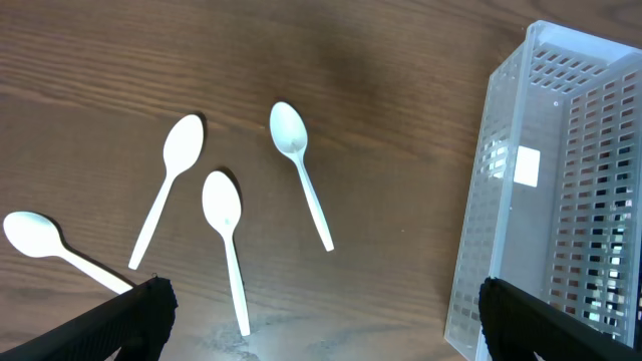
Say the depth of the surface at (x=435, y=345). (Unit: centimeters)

approx. 34.7 centimeters

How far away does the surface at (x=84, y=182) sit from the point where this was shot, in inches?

approx. 13.3 inches

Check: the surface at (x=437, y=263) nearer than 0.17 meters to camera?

nope

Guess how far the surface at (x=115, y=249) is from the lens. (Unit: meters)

approx. 0.331 meters

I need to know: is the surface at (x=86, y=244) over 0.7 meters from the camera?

nope

